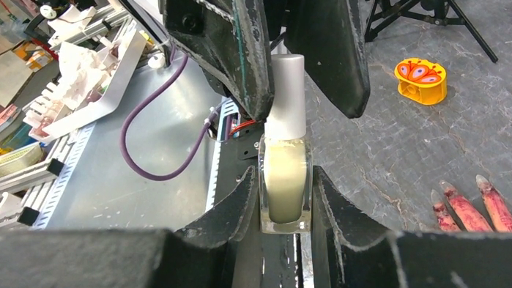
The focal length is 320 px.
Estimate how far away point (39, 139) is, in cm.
75.7
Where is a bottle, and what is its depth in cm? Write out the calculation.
Position in the image: (285, 153)
Endpoints: (285, 54), (285, 233)
Size in pixels = 233 - 54 = 179 px
True size ≈ 6.7 cm
Distance = focal length * true size / size in pixels = 320 * 6.7 / 179 = 12.0 cm
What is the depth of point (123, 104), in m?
0.71
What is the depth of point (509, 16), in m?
0.42
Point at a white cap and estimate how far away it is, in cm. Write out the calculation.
Position in the image: (285, 124)
Endpoints: (285, 54), (285, 139)
Size in pixels = 139 - 54 = 85 px
True size ≈ 3.1 cm
Distance = focal length * true size / size in pixels = 320 * 3.1 / 85 = 11.7 cm
